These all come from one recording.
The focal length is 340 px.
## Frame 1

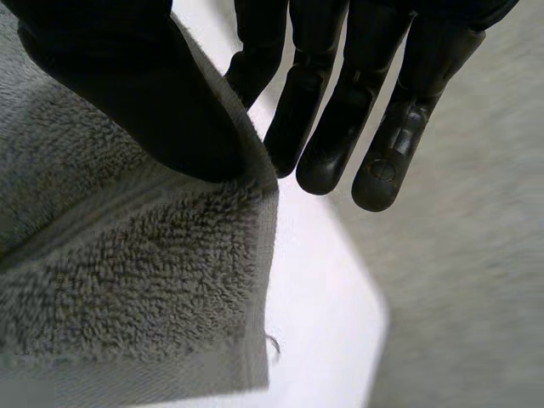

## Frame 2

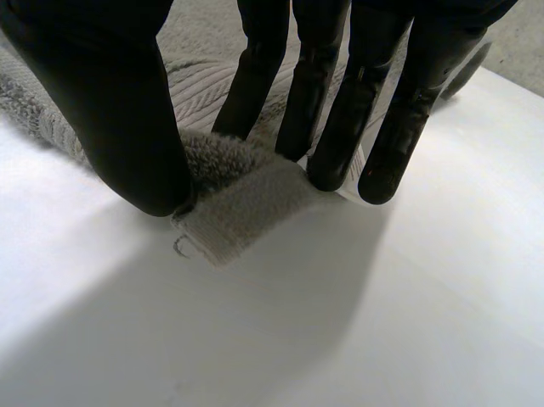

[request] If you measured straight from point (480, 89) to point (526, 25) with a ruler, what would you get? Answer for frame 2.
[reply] Approximately 158 millimetres.
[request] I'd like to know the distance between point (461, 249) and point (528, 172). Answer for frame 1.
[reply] Approximately 158 millimetres.
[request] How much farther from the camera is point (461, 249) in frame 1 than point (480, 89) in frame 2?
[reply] 133 millimetres.
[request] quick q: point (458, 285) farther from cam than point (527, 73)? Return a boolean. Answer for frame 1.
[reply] True
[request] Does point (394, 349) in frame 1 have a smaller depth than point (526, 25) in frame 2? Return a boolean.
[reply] False
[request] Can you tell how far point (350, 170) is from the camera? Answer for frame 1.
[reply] Approximately 621 millimetres.
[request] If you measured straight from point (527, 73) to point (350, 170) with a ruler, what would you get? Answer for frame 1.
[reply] Approximately 291 millimetres.
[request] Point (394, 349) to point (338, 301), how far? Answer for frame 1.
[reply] Approximately 256 millimetres.
